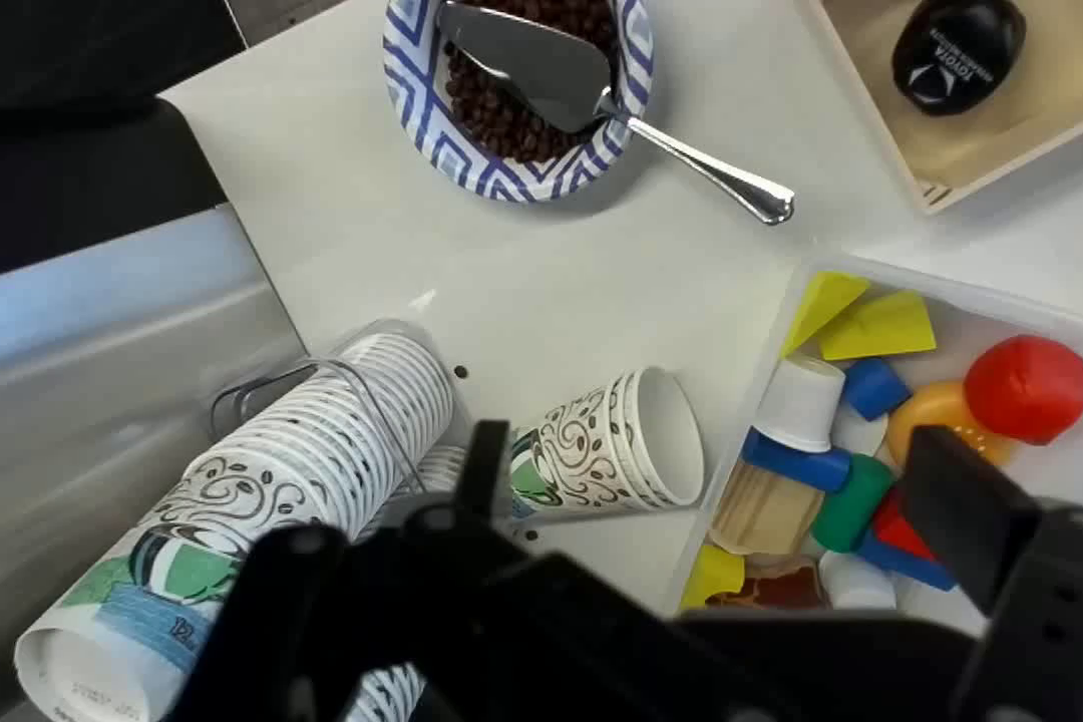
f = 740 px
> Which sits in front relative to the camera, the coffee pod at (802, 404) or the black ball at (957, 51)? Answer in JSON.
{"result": "black ball"}
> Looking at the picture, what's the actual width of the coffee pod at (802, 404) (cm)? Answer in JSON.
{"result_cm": 4.2}
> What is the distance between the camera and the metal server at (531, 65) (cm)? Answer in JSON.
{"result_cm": 40.6}
